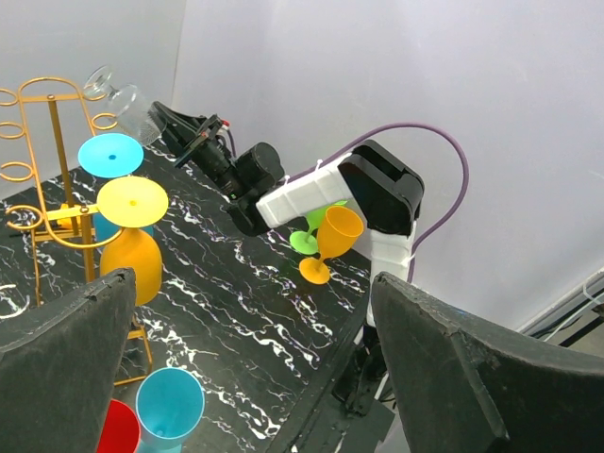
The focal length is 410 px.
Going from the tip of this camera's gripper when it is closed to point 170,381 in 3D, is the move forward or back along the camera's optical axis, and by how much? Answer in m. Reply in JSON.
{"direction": "forward", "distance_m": 0.355}

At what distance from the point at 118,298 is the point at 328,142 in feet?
2.78

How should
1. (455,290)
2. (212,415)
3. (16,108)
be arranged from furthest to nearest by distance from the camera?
(455,290) > (16,108) > (212,415)

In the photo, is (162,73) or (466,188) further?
(162,73)

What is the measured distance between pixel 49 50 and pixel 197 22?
0.36 metres

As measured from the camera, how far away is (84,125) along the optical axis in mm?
870

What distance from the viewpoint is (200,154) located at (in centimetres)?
66.1

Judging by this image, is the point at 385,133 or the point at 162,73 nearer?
the point at 385,133

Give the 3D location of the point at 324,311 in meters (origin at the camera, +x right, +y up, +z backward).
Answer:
(0.045, -0.181, -0.871)

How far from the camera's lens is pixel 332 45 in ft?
2.72

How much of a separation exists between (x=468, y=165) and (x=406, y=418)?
30.63 inches

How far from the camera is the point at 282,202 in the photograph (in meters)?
0.65

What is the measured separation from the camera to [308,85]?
893 mm

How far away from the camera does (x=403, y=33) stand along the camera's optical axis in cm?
76.1

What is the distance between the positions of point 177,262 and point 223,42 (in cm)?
52.3

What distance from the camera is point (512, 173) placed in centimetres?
79.0

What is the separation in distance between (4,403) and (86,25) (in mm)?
865

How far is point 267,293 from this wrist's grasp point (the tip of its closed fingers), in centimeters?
71.5

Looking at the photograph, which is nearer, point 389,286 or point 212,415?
point 389,286

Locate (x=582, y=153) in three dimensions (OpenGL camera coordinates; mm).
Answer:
(462, 121, -724)

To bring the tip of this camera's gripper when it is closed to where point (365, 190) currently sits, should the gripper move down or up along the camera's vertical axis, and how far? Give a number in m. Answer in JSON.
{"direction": "up", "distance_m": 0.068}

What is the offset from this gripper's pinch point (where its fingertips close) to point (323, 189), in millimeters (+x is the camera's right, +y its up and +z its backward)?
(49, 74, -467)

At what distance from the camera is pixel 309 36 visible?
33.06 inches

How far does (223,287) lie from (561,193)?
2.118 feet

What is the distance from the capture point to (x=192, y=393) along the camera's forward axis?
50.0 cm

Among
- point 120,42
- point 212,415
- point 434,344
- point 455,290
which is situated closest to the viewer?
point 434,344

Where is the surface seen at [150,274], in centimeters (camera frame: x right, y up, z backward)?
(-19.0, -6.0, -49.3)
